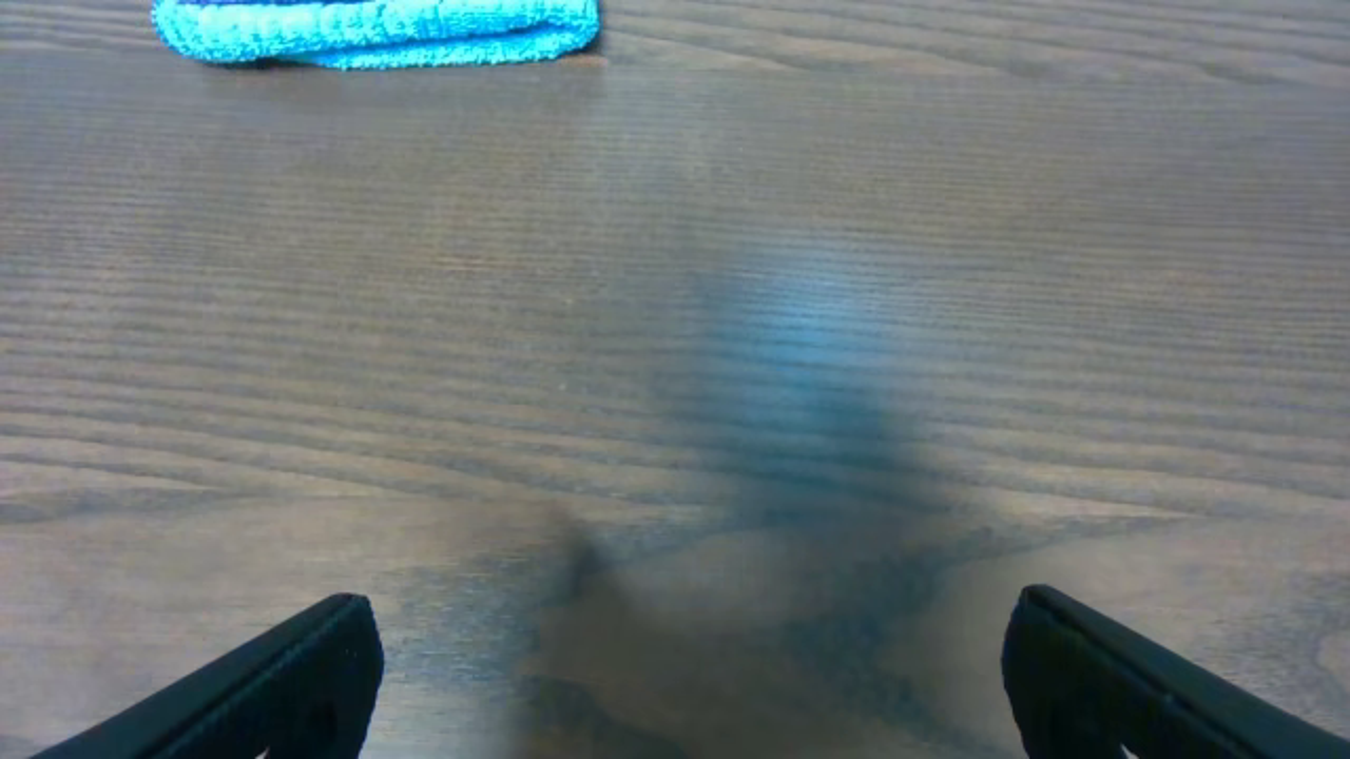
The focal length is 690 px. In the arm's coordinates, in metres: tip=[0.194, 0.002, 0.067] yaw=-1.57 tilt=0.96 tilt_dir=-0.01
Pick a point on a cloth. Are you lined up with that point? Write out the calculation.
Cloth: at (340, 32)
Spot straight below the gripper: (666, 680)
Offset right in the image ≈ -0.126 m
Offset up in the image ≈ 0.216 m
Image right, in the arm's axes = (cos(yaw), sin(yaw)) = (cos(-1.57), sin(-1.57)) = (0.001, -1.000)
Image up, in the arm's axes = (-sin(yaw), cos(yaw)) = (1.000, 0.001)
Move = offset right * image right + offset up * image up = -0.126 * (0.001, -1.000) + 0.216 * (1.000, 0.001) = (0.216, 0.126) m
New position = tip + move = (0.194, 0.002) + (0.216, 0.126) = (0.410, 0.128) m
Distance to move = sqrt(0.216^2 + 0.126^2) = 0.250 m
Lined up (within 0.02 m)? 0.250 >= 0.02, so no
